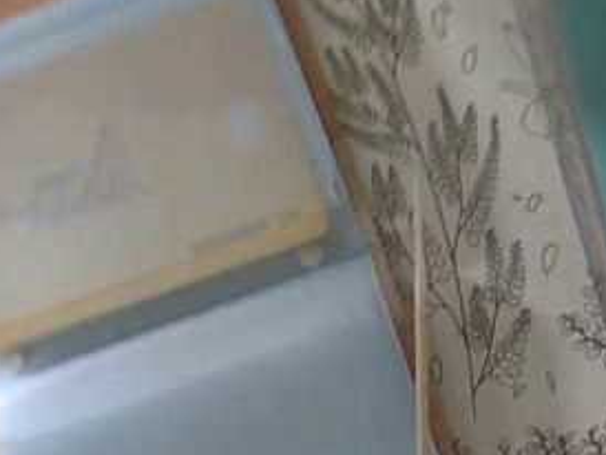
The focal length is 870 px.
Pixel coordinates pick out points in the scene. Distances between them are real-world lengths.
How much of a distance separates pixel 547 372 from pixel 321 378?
0.05 meters

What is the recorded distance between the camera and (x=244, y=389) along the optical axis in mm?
192

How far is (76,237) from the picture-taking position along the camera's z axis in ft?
0.64

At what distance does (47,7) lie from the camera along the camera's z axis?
194 mm

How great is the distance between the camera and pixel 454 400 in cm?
20.0

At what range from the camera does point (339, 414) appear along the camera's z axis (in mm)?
191

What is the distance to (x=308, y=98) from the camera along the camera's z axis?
0.19m

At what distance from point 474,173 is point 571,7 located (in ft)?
0.13

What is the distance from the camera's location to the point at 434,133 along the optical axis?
0.642 ft

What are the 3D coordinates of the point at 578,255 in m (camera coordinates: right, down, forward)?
(0.063, 0.006, 0.194)

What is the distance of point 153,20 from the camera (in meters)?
0.19

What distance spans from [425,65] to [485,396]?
3.04 inches

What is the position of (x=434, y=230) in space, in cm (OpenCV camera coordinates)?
(3.0, 0.1, 19.7)

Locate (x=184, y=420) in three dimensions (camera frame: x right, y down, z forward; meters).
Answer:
(-0.026, 0.043, 0.194)

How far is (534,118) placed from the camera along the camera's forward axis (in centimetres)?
19.3

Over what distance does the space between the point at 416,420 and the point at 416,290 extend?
3.0 cm

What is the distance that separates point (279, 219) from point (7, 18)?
0.07 meters

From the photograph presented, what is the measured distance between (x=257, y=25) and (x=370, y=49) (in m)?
0.03
